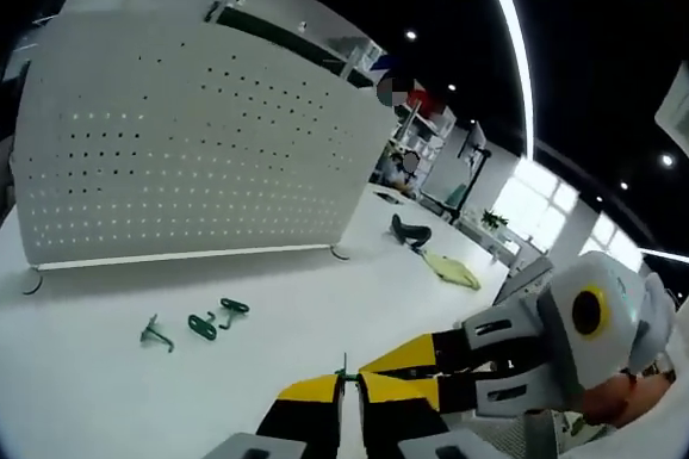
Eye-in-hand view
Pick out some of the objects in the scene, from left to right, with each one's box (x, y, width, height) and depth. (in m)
yellow cloth: [423, 250, 57, 40]; 0.895 m
green potted plant: [482, 210, 26, 21]; 3.539 m

